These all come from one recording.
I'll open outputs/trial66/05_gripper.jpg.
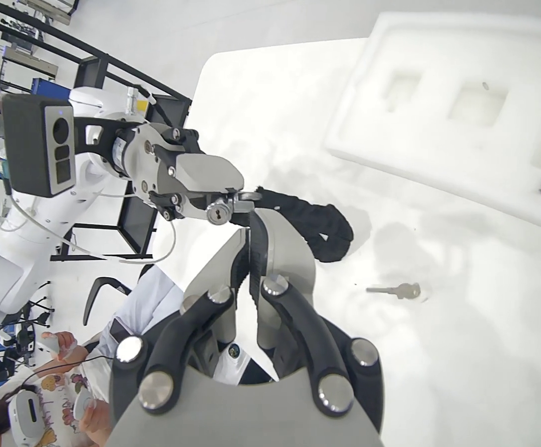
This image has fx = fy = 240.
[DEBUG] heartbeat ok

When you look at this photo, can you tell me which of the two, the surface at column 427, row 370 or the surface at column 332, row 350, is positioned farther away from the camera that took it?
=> surface at column 427, row 370
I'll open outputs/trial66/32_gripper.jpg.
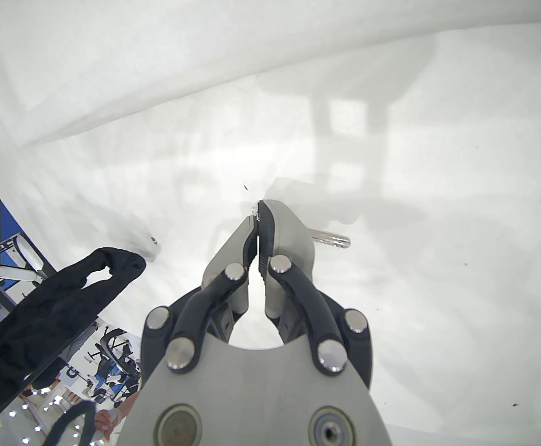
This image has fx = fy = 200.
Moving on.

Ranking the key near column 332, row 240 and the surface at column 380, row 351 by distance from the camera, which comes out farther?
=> surface at column 380, row 351
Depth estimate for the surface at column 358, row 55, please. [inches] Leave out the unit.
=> 3.0
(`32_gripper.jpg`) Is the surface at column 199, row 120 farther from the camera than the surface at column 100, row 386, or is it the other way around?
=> surface at column 100, row 386
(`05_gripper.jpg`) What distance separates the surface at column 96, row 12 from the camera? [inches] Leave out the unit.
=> 145.2
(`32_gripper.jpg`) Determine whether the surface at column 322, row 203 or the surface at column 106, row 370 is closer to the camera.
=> surface at column 322, row 203
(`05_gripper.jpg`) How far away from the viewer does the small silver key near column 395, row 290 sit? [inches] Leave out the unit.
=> 13.1
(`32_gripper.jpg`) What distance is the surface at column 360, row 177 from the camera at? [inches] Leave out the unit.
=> 3.9
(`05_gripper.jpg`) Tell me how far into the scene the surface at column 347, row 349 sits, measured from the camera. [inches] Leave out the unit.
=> 2.8
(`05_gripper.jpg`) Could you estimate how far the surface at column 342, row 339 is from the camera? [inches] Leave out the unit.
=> 3.0
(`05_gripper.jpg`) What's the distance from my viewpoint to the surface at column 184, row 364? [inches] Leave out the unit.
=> 2.4
